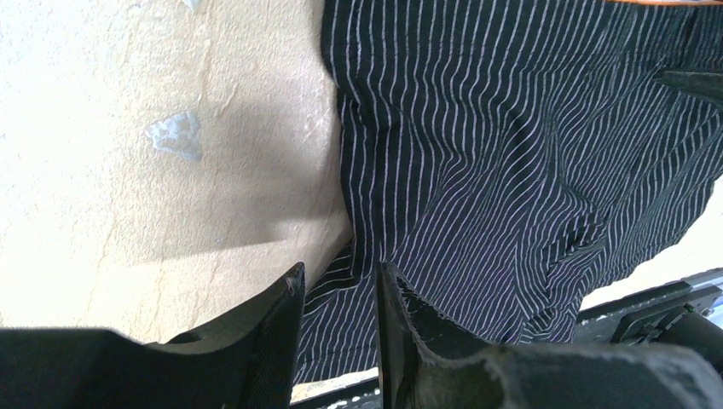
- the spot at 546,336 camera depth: 12 in
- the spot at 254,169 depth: 6 in
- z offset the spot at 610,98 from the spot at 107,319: 2 in
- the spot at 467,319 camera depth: 10 in
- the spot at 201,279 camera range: 6 in
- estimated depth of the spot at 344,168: 6 in
